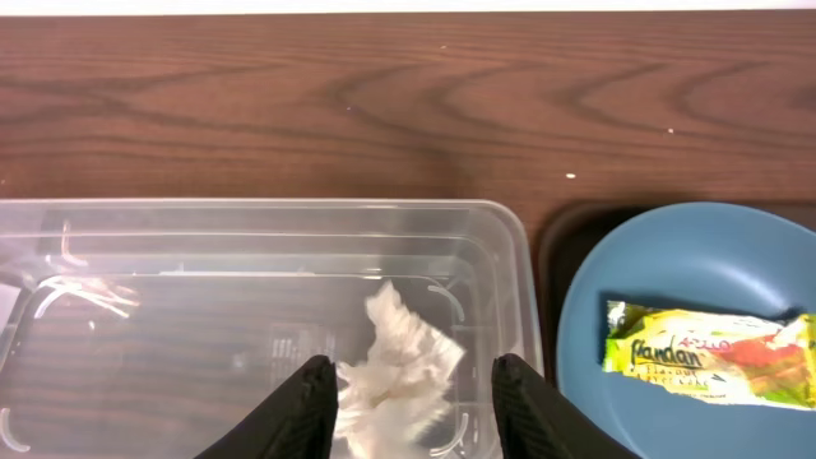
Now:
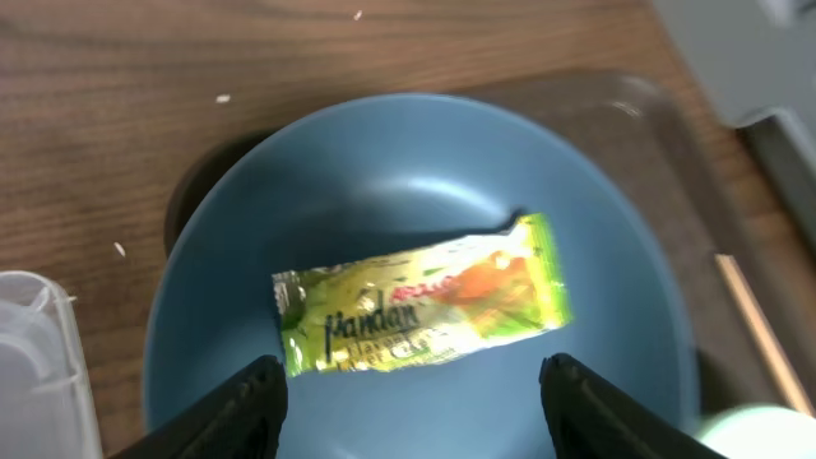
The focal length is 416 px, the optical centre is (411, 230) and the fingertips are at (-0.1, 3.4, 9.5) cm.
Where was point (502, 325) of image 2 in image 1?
[775, 392]
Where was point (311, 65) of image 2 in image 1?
[631, 162]
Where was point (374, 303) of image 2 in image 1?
[667, 342]
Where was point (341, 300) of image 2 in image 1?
[649, 332]
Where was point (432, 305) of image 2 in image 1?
[712, 358]
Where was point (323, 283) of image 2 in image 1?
[645, 317]
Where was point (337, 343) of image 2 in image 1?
[639, 360]
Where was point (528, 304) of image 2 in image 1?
[796, 383]
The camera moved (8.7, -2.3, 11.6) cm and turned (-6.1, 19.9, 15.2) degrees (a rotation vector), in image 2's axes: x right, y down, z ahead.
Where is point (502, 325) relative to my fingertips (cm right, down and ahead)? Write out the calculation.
Match in image 1: (775, 392)
Lens distortion: small
With the camera's turn undone = (775, 392) rotated by (6.1, -19.9, -15.2) degrees = (586, 255)
Disparity in x = 586 - 502 = 84 px
Pixels from centre = 586 - 411 = 175 px
Depth = (focal length * move right - pixels from centre * move ahead) / disparity = (416 * 8.7 - 175 * 11.6) / 84 = (3619.2 - 2030) / 84 = 1589.2 / 84 = 18.9 cm
Right of the camera = (x - centre x) * depth / focal length = (502 - 411) * 18.9 / 416 = 4.1 cm
Down from the camera = (y - centre y) * depth / focal length = (325 - 230) * 18.9 / 416 = 4.3 cm
From the fingertips = (right, down, depth) - fingertips = (4.1, 4.3, 18.9) - (-0.1, 3.4, 9.5) = (4.2, 0.9, 9.4) cm
If I closed now, would that point be between the fingertips? no
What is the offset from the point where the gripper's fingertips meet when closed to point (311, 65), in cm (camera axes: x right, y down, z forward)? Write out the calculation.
Match in image 1: (631, 162)
Lens distortion: small
With the camera's turn undone = (631, 162) rotated by (6.1, -19.9, -15.2) degrees = (446, 92)
Disparity in x = 446 - 311 = 135 px
Pixels from centre = 446 - 411 = 35 px
Depth = (focal length * move right - pixels from centre * move ahead) / disparity = (416 * 8.7 - 35 * 11.6) / 135 = (3619.2 - 406) / 135 = 3213.2 / 135 = 23.8 cm
Right of the camera = (x - centre x) * depth / focal length = (311 - 411) * 23.8 / 416 = -5.7 cm
Down from the camera = (y - centre y) * depth / focal length = (65 - 230) * 23.8 / 416 = -9.4 cm
From the fingertips = (right, down, depth) - fingertips = (-5.7, -9.4, 23.8) - (-0.1, 3.4, 9.5) = (-5.6, -12.8, 14.3) cm
If I closed now, would that point be between the fingertips? no
